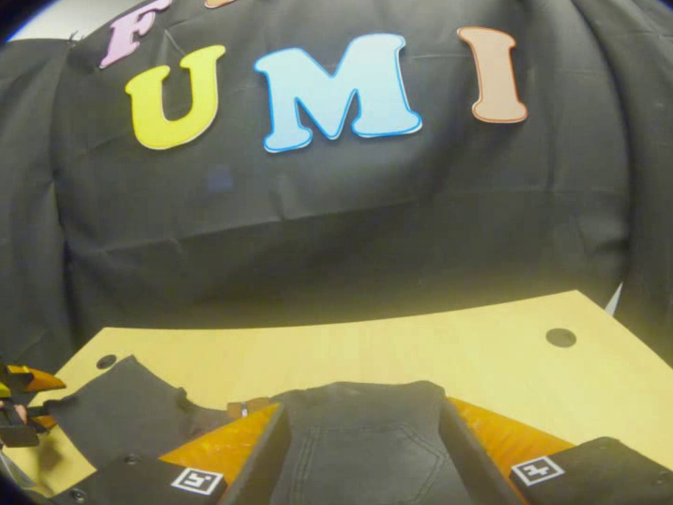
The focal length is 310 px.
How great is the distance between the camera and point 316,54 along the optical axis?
417 millimetres

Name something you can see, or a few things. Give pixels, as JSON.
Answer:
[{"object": "leg", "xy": [129, 406]}, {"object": "light wooden table", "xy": [603, 374]}, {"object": "waist", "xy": [363, 453]}]

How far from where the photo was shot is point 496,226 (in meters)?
0.523

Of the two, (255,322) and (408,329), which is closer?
(408,329)

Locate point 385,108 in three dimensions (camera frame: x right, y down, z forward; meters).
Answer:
(0.077, -0.277, 0.450)

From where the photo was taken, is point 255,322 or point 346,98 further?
point 255,322

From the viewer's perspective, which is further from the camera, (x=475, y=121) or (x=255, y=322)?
(x=255, y=322)

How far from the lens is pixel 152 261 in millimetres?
594

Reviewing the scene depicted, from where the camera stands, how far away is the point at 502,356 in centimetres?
34.7

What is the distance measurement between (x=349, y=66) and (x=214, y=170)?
12.63 inches

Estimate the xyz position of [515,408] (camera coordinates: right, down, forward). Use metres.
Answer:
(0.199, 0.199, 0.251)

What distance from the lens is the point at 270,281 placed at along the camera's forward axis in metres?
0.581

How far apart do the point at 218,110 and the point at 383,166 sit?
330 millimetres

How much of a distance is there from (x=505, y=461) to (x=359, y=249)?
1.629ft

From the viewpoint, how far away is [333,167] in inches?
19.68

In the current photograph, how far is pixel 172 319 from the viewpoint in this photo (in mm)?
649

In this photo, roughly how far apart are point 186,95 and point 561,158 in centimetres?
74.5

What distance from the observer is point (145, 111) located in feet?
1.548
